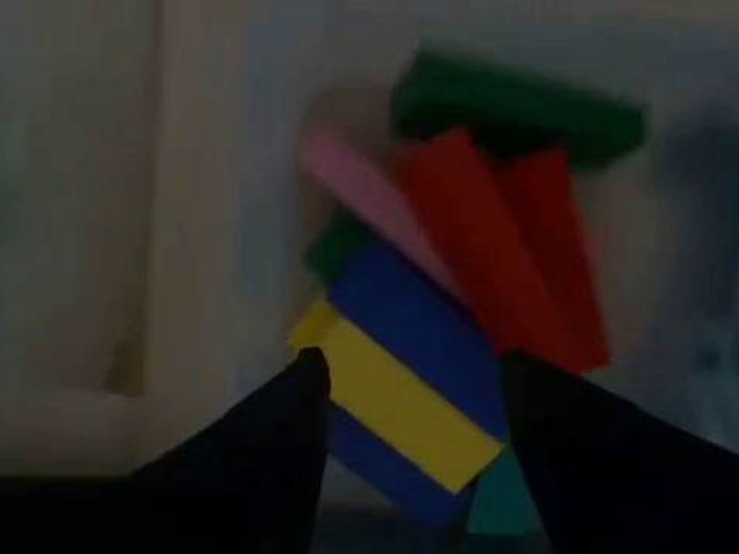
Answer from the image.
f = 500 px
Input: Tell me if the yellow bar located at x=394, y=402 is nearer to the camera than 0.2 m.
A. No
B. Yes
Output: B.
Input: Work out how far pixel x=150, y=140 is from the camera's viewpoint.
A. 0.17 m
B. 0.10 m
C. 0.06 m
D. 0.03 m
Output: A.
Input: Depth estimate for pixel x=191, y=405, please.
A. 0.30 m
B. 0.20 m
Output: B.
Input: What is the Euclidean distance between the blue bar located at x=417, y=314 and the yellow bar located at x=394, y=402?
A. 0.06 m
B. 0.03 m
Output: B.
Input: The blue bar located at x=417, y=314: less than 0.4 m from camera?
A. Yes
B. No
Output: A.
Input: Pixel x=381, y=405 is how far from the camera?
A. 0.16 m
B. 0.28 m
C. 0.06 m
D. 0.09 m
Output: A.
